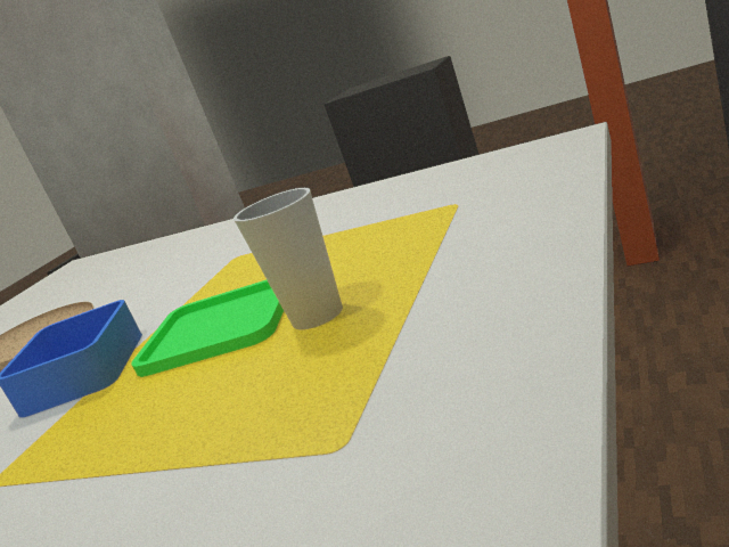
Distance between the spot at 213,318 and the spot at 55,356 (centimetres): 19 centimetres
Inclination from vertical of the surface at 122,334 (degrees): 0 deg
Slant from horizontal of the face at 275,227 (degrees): 85 deg
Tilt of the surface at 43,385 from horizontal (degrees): 90 deg
